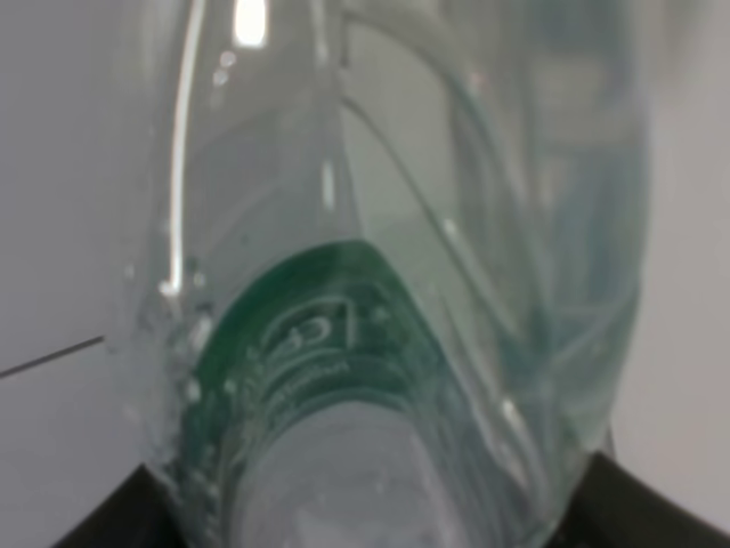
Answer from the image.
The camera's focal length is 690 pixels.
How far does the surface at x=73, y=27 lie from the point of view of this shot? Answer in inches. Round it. 13 inches.
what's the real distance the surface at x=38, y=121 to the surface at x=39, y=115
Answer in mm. About 3 millimetres apart.
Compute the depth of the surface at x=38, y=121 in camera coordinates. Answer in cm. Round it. The depth is 32 centimetres.
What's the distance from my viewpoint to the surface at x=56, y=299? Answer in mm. I'd say 349 millimetres.
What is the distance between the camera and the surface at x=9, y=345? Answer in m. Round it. Its depth is about 0.35 metres.
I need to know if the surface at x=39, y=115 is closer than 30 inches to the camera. Yes.
